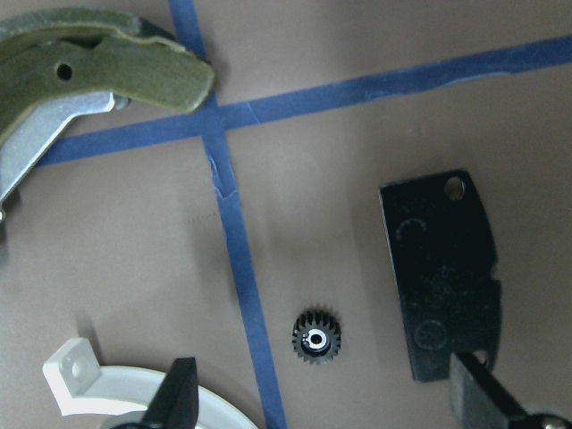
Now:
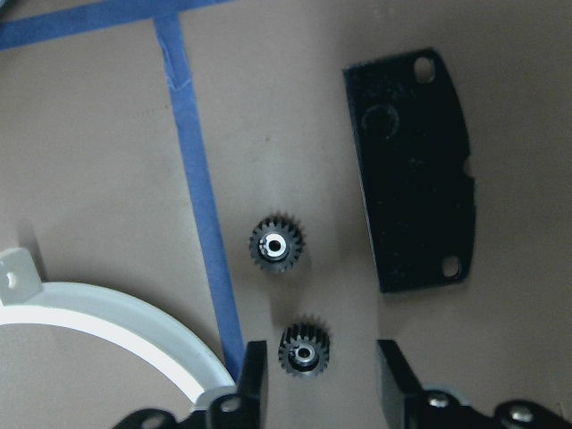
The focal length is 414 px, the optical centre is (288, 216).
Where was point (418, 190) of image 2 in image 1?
[449, 294]
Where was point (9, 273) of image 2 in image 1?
[74, 365]
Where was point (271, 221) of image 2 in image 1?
[313, 318]
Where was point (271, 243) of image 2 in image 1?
[313, 337]
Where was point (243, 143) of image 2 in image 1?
[285, 246]
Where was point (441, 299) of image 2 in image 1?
hidden
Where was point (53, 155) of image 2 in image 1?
[109, 254]
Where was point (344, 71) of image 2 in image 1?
[380, 188]
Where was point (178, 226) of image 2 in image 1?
[225, 317]
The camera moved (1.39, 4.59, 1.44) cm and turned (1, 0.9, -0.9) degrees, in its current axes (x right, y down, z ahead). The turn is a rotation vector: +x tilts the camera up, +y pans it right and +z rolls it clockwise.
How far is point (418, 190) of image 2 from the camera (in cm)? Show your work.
Match in image 1: (449, 294)
Lens distortion: small
With the camera's turn undone = (449, 294) rotated by (-1, -0.9, 0.9) degrees = (441, 303)
Shift in y = 303 - 190 = 113 px
Pixels from centre = 303 - 216 = 87 px
Depth = (focal length * move down - pixels from centre * move ahead) / shift = (414 * 4.59 - 87 * 1.44) / 113 = (1900.26 - 125.28) / 113 = 1774.98 / 113 = 15.7 cm
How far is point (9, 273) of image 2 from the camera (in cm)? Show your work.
Match in image 1: (74, 365)
Lens distortion: small
With the camera's turn undone = (74, 365) rotated by (-1, -0.9, 0.9) degrees = (62, 371)
Shift in y = 371 - 273 = 98 px
Pixels from centre = 371 - 216 = 155 px
Depth = (focal length * move down - pixels from centre * move ahead) / shift = (414 * 4.59 - 155 * 1.44) / 98 = (1900.26 - 223.2) / 98 = 1677.06 / 98 = 17.1 cm
